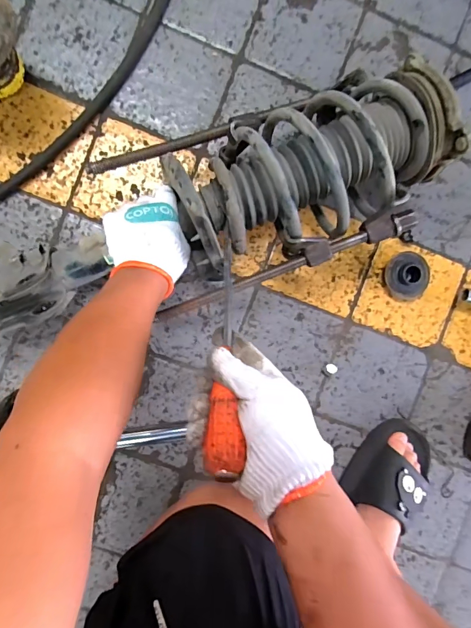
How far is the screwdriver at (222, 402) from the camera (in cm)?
39.4
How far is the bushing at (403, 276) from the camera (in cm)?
61.7
